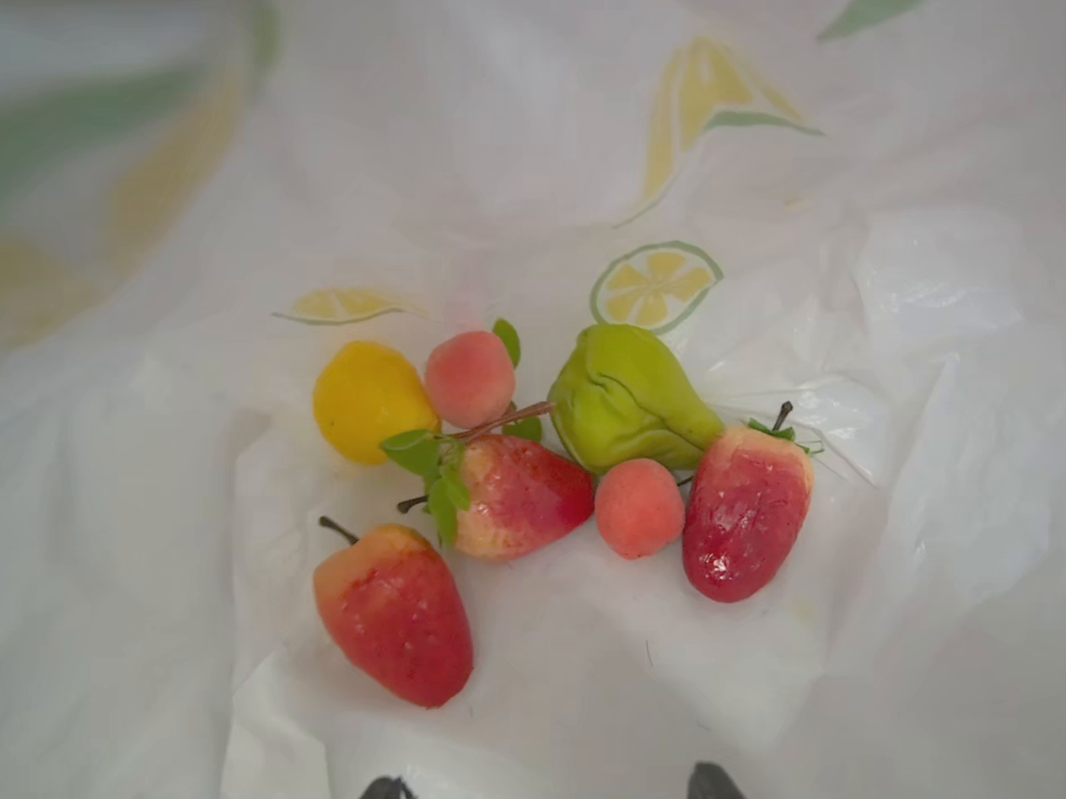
Operator: To pick up the yellow fruit at (370, 400), how wide is it across? No need to be exact.
Robot: about 2 inches
Operator: What's the depth to the yellow fruit at (370, 400)? No need to be exact.
Robot: about 10 inches
Operator: How far off is the lumpy green plastic fruit at (629, 410) from whoever took this picture? No need to be exact.
Robot: about 9 inches
Operator: I need the actual distance from the yellow fruit at (370, 400) to the lumpy green plastic fruit at (629, 410), not the on-screen one. No need to be exact.
Robot: about 4 inches
Operator: Would the lumpy green plastic fruit at (629, 410) go between two walls 5 inches apart? Reply YES or NO.
Robot: YES
